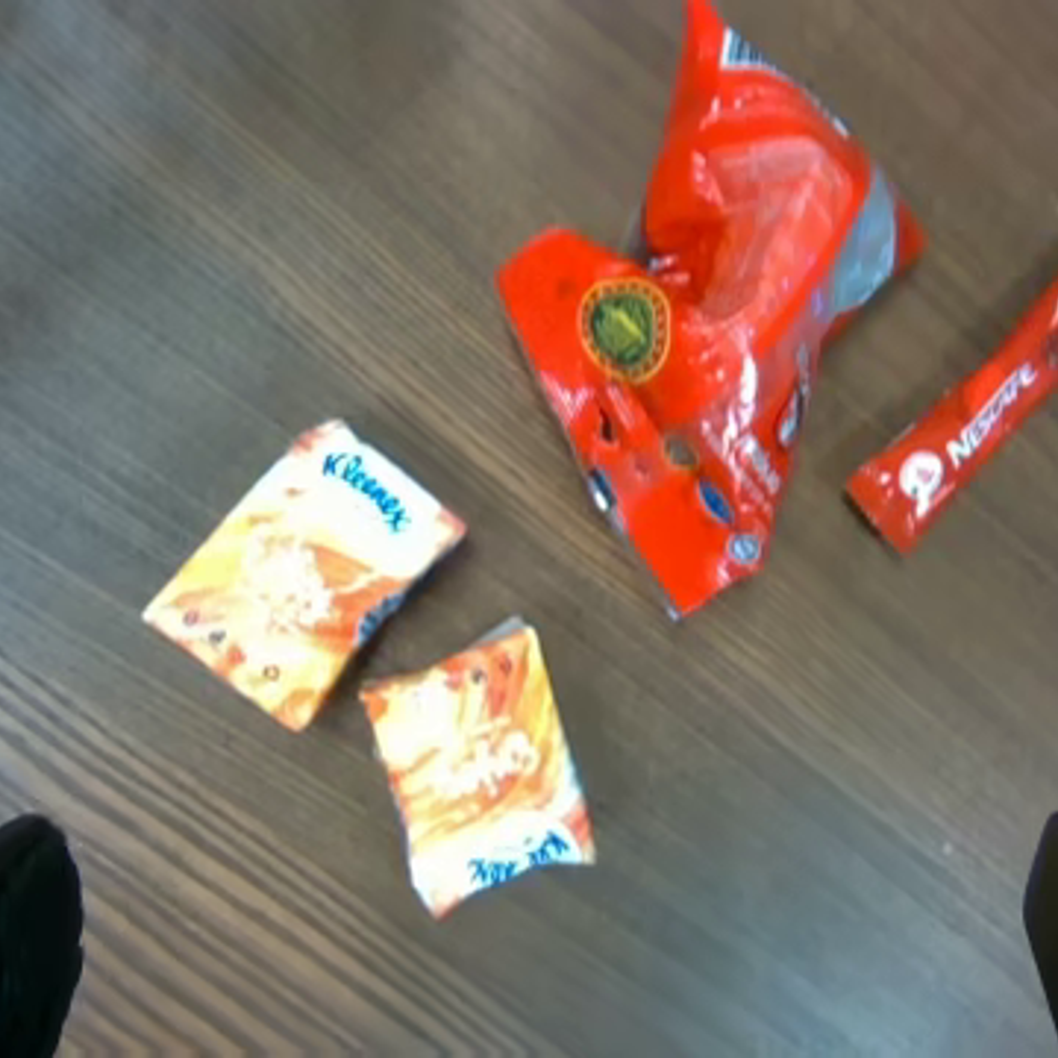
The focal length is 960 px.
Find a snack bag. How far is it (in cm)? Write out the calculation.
Location: (674, 333)
Edges: (588, 477), (838, 121)
Apparent span = √((838 − 588)² + (477 − 121)²) = 435 px
True span ≈ 11.8 cm
Distance = focal length × true span / apparent span = 960 × 11.8 / 435 = 26.0 cm
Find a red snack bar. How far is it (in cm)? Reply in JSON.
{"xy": [915, 474], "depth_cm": 31.4}
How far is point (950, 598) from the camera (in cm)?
33.1
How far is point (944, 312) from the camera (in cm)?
32.9
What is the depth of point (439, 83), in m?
0.288
